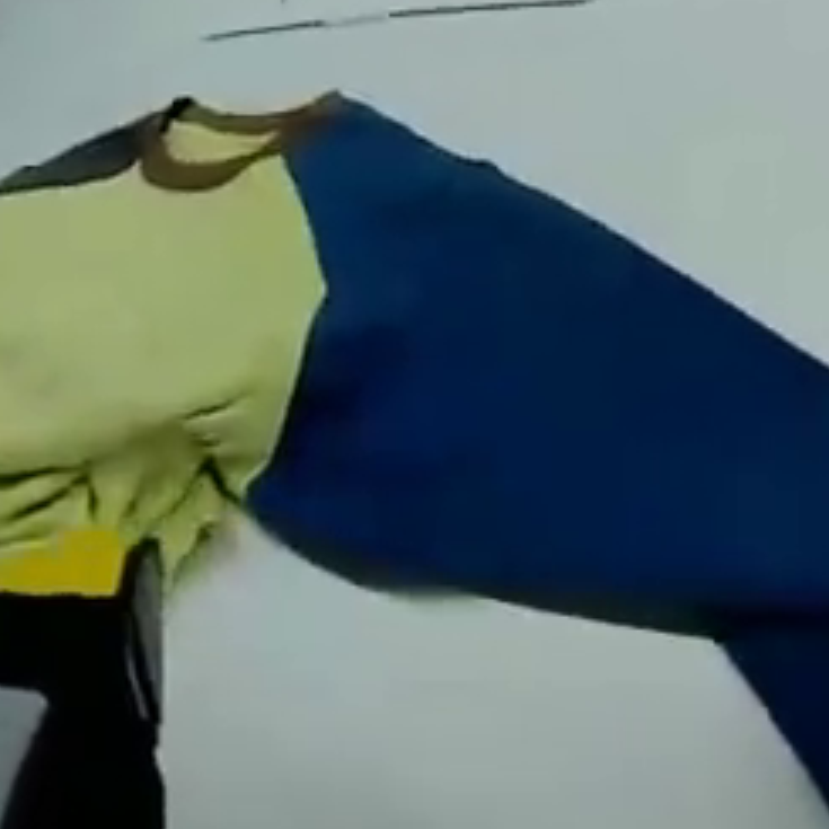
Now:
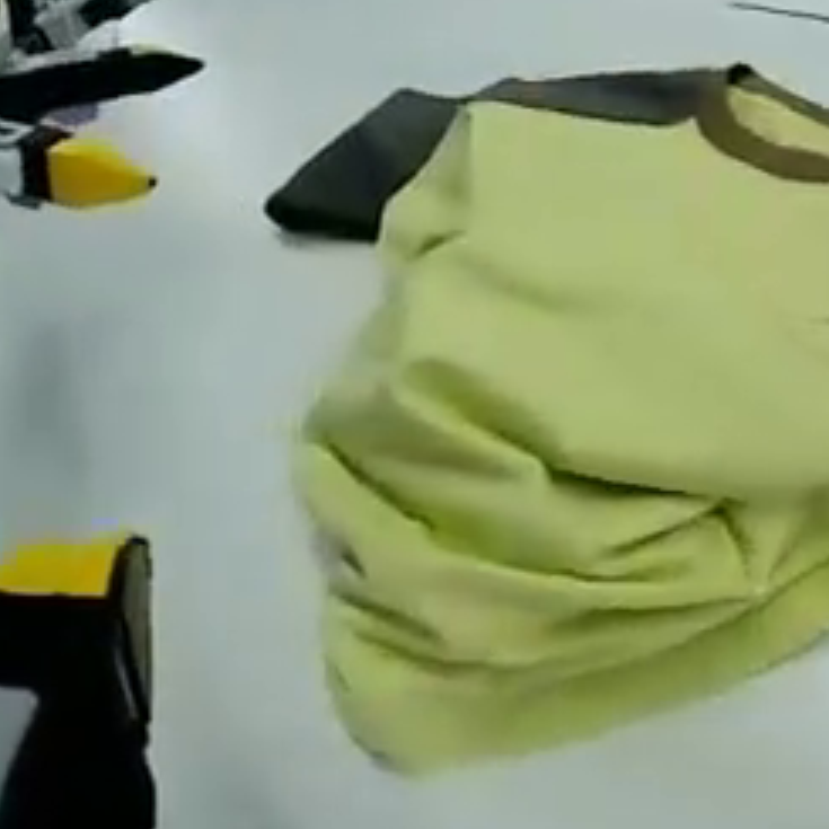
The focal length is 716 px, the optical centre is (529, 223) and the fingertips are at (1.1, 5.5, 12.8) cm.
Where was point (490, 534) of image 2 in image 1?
out of view
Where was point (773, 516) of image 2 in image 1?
[117, 473]
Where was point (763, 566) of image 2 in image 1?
[111, 512]
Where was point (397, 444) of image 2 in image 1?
out of view
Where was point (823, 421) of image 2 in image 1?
[135, 388]
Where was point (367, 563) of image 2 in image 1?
out of view
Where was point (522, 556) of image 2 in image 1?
out of view
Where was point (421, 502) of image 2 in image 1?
out of view
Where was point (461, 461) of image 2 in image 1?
out of view
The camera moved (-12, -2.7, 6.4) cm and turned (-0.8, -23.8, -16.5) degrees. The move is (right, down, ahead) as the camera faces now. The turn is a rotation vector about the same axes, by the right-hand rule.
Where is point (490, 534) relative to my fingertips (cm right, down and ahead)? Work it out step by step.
In image 1: out of view, so can't triangulate
Depth: about 15.8 cm
Right of the camera: about -0.9 cm
Down from the camera: about 7.4 cm
From the fingertips = (right, down, depth) - fingertips = (-0.9, 7.4, 15.8) - (1.1, 5.5, 12.8) = (-2.0, 1.9, 3.0) cm
Between the fingers? no
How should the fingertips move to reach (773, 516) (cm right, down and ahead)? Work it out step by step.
In image 1: (117, 473)
Lens distortion: too large to triangulate
Depth: about 15.8 cm
Right of the camera: about 6.0 cm
Down from the camera: about 7.2 cm
From the fingertips = (right, down, depth) - fingertips = (6.0, 7.2, 15.8) - (1.1, 5.5, 12.8) = (4.9, 1.7, 3.0) cm
Between the fingers? no
